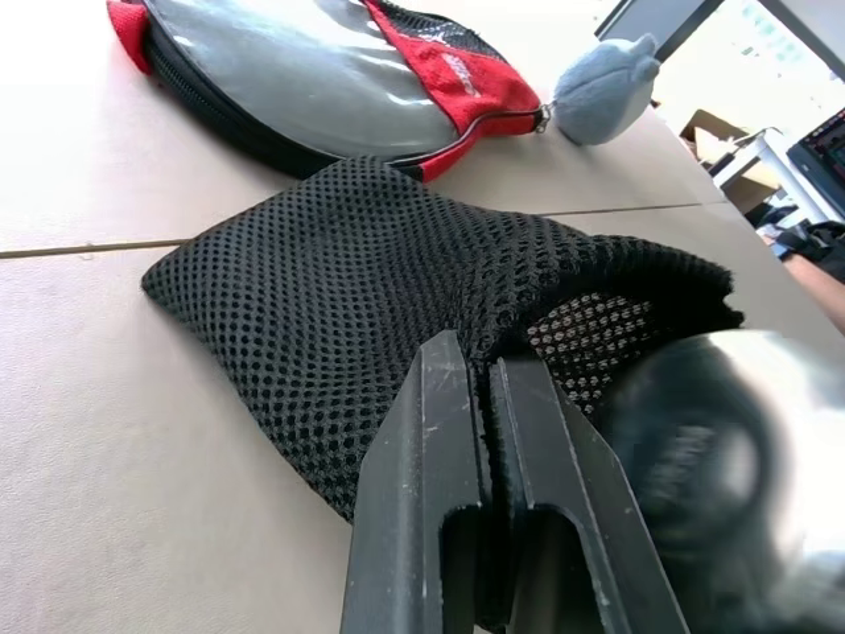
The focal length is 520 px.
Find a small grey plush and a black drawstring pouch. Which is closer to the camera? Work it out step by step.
Small grey plush: at (602, 93), depth ≈ 37.0 cm
Black drawstring pouch: at (314, 293), depth ≈ 15.5 cm
Comparison: 15.5 < 37.0
Closer: black drawstring pouch
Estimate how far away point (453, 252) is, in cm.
14.3
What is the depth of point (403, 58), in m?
0.289
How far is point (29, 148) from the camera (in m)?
0.157
